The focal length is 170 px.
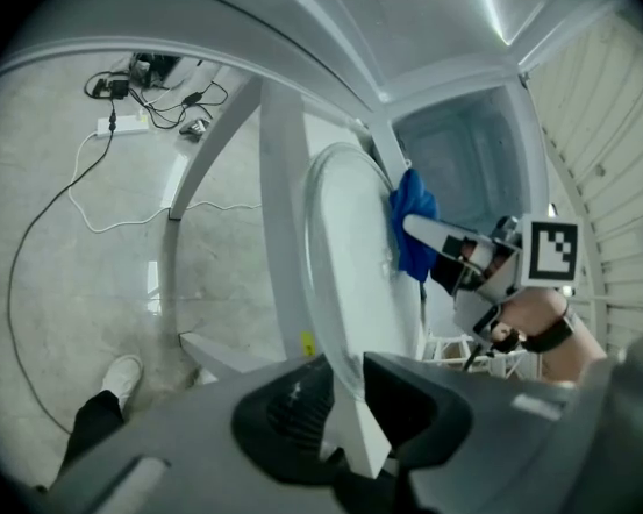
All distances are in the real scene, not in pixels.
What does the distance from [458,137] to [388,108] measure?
322 mm

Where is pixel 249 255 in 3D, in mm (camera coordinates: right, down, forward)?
(-362, -11, 854)

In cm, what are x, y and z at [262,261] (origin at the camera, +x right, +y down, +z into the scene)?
(-31.0, 1.9, 89.6)

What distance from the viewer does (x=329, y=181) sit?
143mm

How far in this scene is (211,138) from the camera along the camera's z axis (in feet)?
1.077

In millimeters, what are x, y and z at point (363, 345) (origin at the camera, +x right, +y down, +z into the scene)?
(33, 73, 129)

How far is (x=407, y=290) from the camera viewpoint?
0.747 ft

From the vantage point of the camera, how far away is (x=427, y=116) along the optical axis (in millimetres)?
307

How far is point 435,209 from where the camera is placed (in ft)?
0.577

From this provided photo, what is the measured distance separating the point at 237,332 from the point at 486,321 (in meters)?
0.862

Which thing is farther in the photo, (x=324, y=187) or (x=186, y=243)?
(x=186, y=243)

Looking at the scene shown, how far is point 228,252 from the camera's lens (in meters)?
0.781

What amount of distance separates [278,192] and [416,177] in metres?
0.158

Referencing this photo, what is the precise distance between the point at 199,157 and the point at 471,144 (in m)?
0.682

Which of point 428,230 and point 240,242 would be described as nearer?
point 428,230

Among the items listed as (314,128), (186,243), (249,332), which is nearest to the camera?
(314,128)

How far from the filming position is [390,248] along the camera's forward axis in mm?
202

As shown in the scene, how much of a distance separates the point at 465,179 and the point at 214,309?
1007 millimetres

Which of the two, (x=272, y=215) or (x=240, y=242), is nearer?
(x=272, y=215)

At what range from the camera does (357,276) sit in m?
0.144

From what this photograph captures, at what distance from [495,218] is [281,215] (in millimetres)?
503

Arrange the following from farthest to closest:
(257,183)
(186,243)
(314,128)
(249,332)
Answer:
1. (257,183)
2. (249,332)
3. (186,243)
4. (314,128)

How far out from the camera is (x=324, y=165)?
125mm
